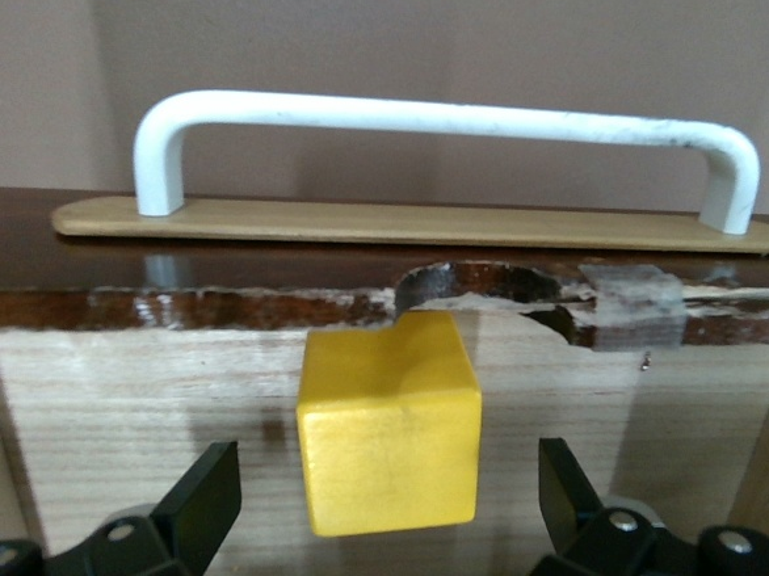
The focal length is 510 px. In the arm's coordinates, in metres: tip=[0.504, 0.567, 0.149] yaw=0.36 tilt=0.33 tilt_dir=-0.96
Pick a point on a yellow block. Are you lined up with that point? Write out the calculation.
Yellow block: pixel (389, 424)
Spot straight below the gripper: (389, 448)
Gap right in the image ≈ 0.001 m
Gap up in the image ≈ 0.028 m
Image right, in the arm's axes = (cos(yaw), sin(yaw)) = (cos(0.36), sin(0.36)) = (0.936, 0.352)
Image up, in the arm's axes = (-sin(yaw), cos(yaw)) = (-0.352, 0.936)
Move = gap right × image right + gap up × image up = 0.001 × (0.936, 0.352) + 0.028 × (-0.352, 0.936) = (-0.009, 0.027) m
Target = tip + move = (0.504, 0.567) + (-0.009, 0.027) = (0.495, 0.594) m
Length of the move = √((-0.009)² + 0.027²) = 0.028 m
Lined up (within 0.02 m)? 0.028 ≥ 0.02, so no
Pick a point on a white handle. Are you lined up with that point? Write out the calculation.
White handle: pixel (446, 123)
Spot straight below the gripper: (389, 448)
Gap right in the image ≈ 0.019 m
Gap up in the image ≈ 0.102 m
Image right, in the arm's axes = (cos(yaw), sin(yaw)) = (cos(0.36), sin(0.36)) = (0.936, 0.352)
Image up, in the arm's axes = (-sin(yaw), cos(yaw)) = (-0.352, 0.936)
Move = gap right × image right + gap up × image up = 0.019 × (0.936, 0.352) + 0.102 × (-0.352, 0.936) = (-0.018, 0.102) m
Target = tip + move = (0.504, 0.567) + (-0.018, 0.102) = (0.486, 0.669) m
Length of the move = √((-0.018)² + 0.102²) = 0.104 m
Lined up (within 0.02 m)? 0.104 ≥ 0.02, so no
